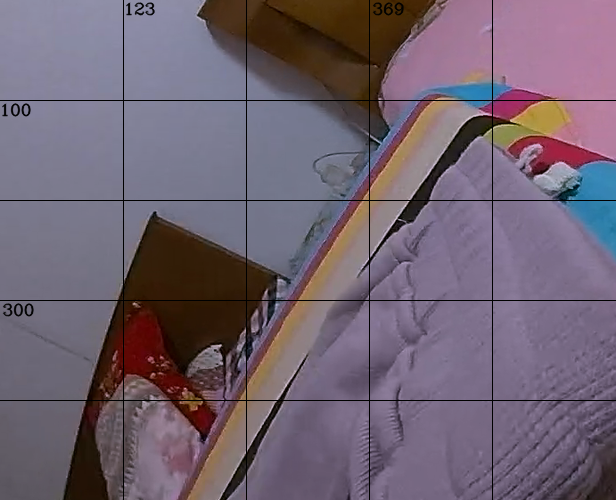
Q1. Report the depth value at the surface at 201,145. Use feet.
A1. 5.7 feet

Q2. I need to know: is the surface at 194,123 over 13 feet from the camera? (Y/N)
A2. N

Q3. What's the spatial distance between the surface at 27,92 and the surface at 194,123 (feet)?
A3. 2.1 feet

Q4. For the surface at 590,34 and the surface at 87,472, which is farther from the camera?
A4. the surface at 87,472

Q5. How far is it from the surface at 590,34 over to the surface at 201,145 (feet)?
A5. 4.6 feet

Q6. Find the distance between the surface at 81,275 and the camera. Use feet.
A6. 6.1 feet

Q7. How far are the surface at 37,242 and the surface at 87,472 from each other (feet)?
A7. 3.2 feet

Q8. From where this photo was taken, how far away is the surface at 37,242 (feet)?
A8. 6.0 feet

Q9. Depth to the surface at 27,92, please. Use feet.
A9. 5.4 feet

